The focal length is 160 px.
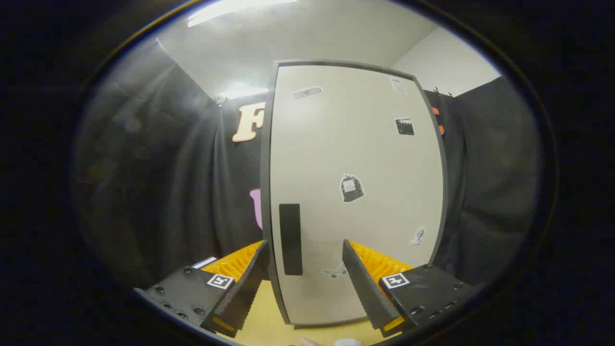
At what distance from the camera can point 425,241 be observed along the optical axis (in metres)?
0.235

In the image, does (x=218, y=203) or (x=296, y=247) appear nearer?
(x=296, y=247)

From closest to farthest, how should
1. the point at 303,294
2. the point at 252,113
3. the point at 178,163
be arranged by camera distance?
1. the point at 303,294
2. the point at 178,163
3. the point at 252,113

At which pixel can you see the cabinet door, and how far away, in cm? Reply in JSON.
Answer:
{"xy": [355, 158], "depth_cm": 25.0}

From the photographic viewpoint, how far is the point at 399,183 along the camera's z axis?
0.810ft

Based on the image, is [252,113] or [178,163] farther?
[252,113]

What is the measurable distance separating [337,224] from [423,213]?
0.176 m

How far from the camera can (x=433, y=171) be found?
0.816 feet

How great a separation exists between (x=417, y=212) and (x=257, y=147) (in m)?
0.830

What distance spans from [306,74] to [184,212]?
2.875 ft

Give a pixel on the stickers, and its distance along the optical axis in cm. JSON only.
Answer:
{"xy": [352, 188], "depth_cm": 24.6}

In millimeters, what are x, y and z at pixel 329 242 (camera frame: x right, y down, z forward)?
(29, 119, 236)

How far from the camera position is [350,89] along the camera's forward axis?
10.43 inches

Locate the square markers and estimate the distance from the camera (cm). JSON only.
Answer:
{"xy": [220, 281], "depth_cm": 5.8}

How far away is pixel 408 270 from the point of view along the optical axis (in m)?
0.067

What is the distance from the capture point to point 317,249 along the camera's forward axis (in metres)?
0.234

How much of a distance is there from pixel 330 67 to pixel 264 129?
23.2cm

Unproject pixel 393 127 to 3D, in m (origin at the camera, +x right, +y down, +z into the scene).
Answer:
(0.157, -0.114, 0.257)

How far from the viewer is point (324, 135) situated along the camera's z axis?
9.99 inches

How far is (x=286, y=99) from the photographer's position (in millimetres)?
260
